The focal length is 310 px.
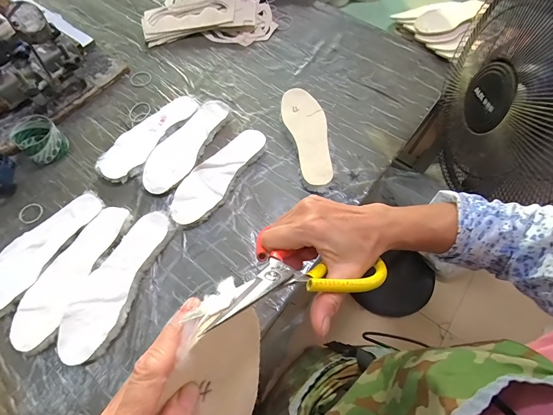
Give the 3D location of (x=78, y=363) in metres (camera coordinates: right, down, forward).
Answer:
(-0.302, 0.237, 0.472)

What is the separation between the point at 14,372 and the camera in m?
0.476

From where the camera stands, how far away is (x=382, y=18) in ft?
2.871

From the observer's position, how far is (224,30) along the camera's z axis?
2.680 ft

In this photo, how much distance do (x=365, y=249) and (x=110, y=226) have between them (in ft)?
1.615

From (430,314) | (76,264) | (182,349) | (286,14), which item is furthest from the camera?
(430,314)

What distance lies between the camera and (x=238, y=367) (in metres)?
0.225

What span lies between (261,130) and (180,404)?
578 millimetres

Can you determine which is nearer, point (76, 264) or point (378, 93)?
point (76, 264)

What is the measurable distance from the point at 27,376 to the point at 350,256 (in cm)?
53.8

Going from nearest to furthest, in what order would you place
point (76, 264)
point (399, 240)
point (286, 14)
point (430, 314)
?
point (399, 240)
point (76, 264)
point (286, 14)
point (430, 314)

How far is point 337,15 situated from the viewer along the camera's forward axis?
84.6 centimetres

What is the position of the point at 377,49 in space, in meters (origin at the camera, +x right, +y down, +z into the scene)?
(0.255, -0.401, 0.784)

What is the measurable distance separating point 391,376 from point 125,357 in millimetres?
402

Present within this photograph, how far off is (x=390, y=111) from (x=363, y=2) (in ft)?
1.419

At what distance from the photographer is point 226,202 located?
1.997 feet

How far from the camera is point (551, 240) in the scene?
279 mm

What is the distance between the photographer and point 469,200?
0.320 m

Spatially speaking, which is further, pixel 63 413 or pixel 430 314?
pixel 430 314

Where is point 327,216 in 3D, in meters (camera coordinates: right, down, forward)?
(0.045, 0.008, 0.270)

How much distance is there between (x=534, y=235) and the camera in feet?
0.956

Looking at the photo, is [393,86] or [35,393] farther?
[393,86]

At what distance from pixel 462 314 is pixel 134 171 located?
50.23 inches
